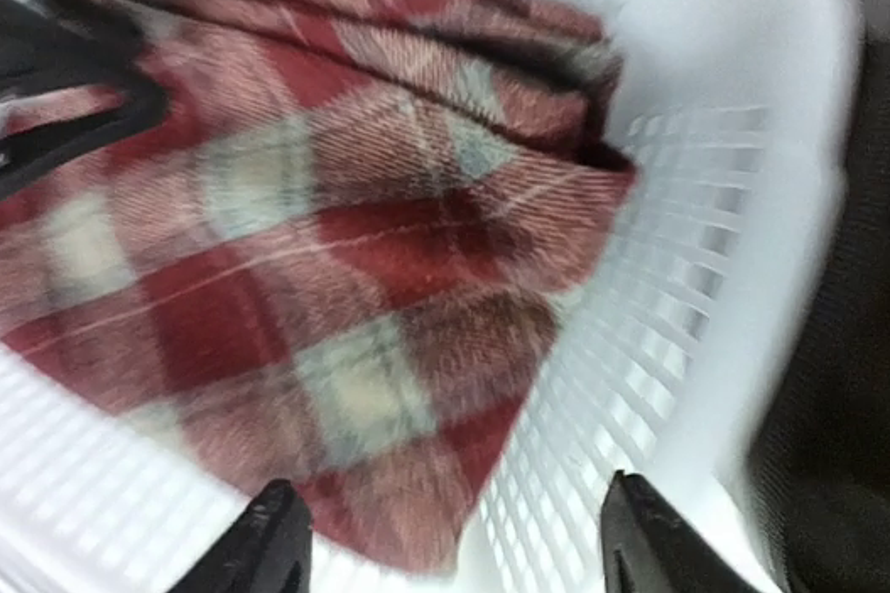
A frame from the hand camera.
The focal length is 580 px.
**Looking at a transparency of this image from the side where it reads correctly, is the basket at (745, 19) to the right or left? Return JSON.**
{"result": "right"}

**Dragging the basket at (745, 19) to the left in the image: toward the centre or away from the centre? Return JSON.**
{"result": "toward the centre"}

